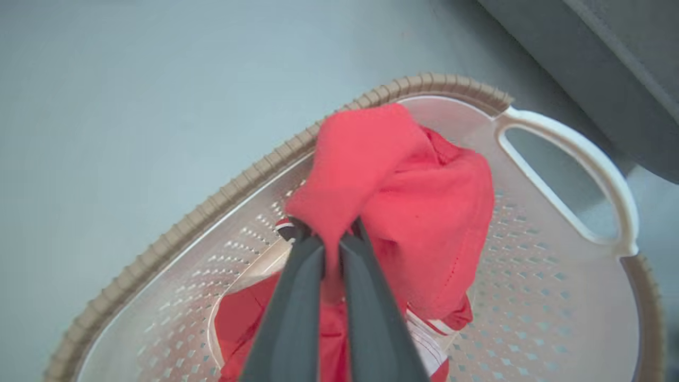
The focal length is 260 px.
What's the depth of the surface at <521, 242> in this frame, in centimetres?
20.1
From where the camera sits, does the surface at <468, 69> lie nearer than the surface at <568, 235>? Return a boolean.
False
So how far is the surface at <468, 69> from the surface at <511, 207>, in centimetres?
25.2
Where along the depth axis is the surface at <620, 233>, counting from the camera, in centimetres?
14.0
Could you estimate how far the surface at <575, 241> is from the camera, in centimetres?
16.5
